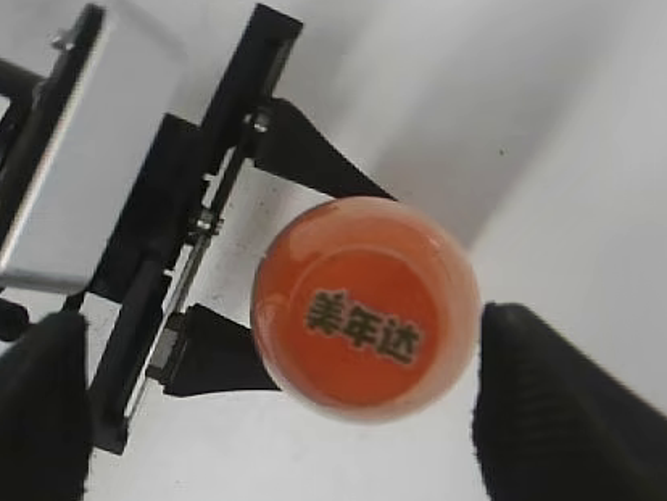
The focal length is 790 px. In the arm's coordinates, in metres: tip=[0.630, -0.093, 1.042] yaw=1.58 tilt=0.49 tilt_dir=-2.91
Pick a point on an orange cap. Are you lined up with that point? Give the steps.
Orange cap: pixel (366, 306)
Spot straight below the gripper: (303, 343)
Gap right in the image ≈ 0.012 m
Gap up in the image ≈ 0.007 m
Image right, in the arm's axes = (cos(yaw), sin(yaw)) = (cos(1.58), sin(1.58)) = (-0.009, 1.000)
Image up, in the arm's axes = (-sin(yaw), cos(yaw)) = (-1.000, -0.009)
Move = gap right · image right + gap up · image up = 0.012 · (-0.009, 1.000) + 0.007 · (-1.000, -0.009) = (-0.007, 0.012) m
New position = tip + move = (0.630, -0.093) + (-0.007, 0.012) = (0.623, -0.081) m
Distance to move = √((-0.007)² + 0.012²) = 0.014 m
Lined up (within 0.02 m)? 0.014 < 0.02, so yes
